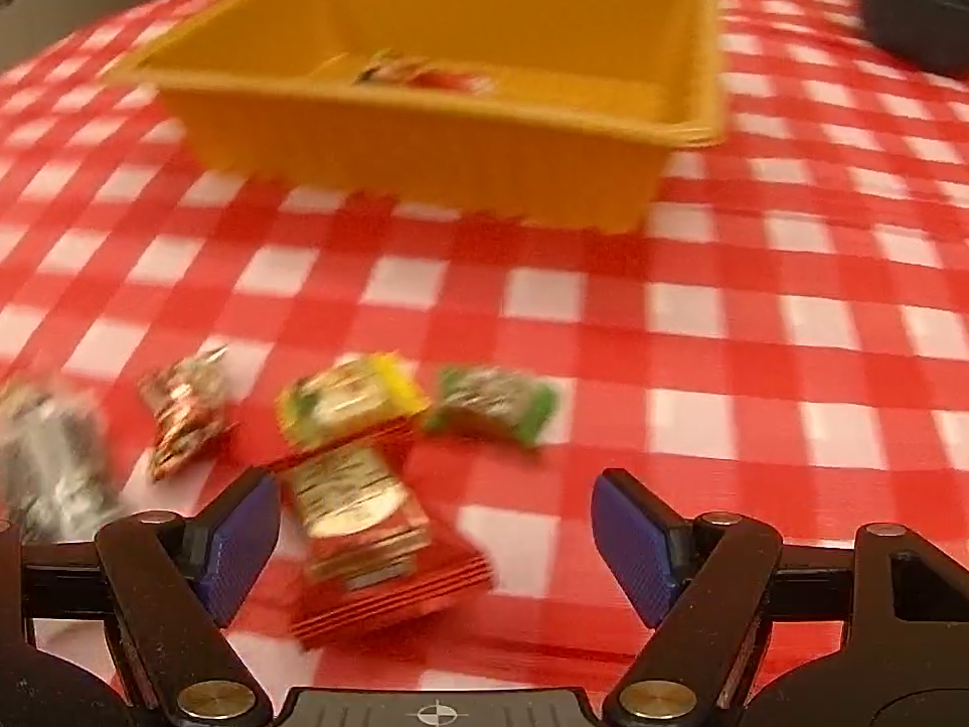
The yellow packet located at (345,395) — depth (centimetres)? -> 24.0 cm.
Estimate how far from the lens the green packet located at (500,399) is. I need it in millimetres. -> 232 mm.
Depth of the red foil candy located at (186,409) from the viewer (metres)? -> 0.231 m.
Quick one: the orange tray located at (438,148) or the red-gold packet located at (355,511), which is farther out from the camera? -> The orange tray.
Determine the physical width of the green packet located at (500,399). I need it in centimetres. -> 2.3 cm.
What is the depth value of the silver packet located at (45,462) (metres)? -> 0.211 m.
